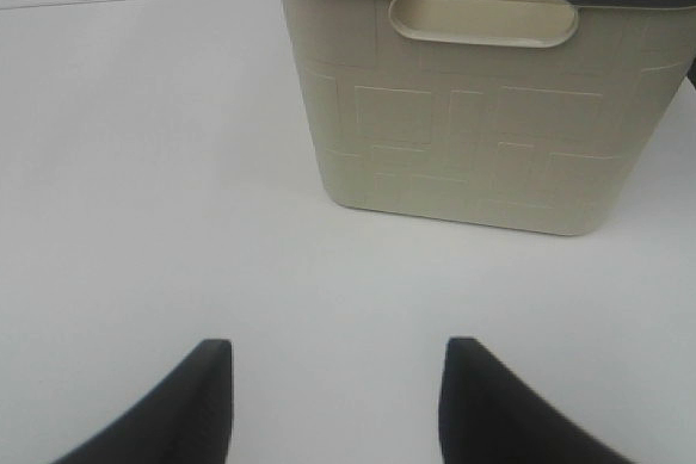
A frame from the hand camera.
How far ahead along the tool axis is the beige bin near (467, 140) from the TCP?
roughly 273 millimeters
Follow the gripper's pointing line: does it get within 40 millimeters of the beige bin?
nope
